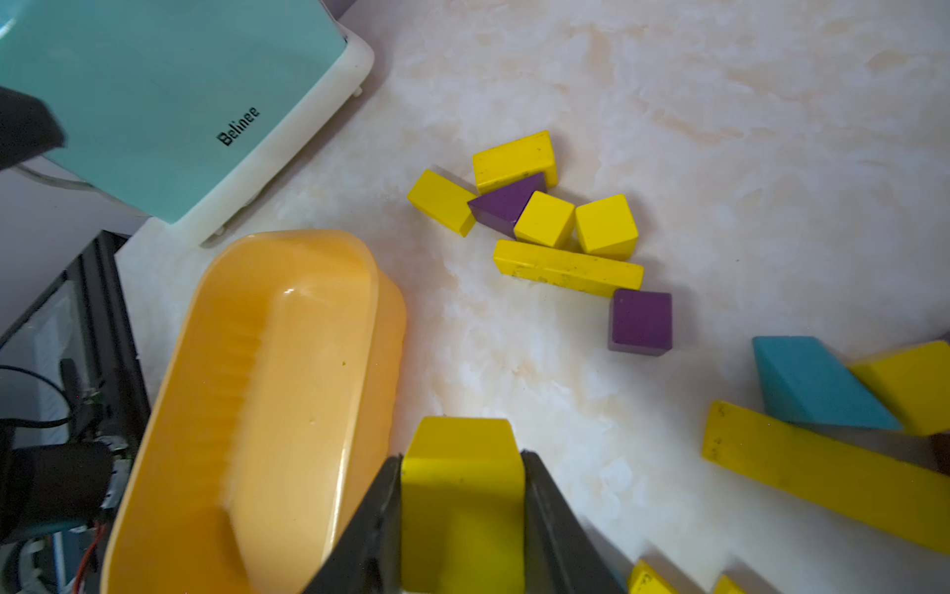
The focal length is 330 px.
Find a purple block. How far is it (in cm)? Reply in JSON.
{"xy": [641, 310], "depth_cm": 18.5}
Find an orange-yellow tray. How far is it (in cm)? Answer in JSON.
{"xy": [265, 446], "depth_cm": 26.3}
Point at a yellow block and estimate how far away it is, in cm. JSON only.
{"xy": [846, 479], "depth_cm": 15.0}
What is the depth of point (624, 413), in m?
0.198
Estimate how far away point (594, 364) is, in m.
0.211
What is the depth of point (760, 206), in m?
0.207
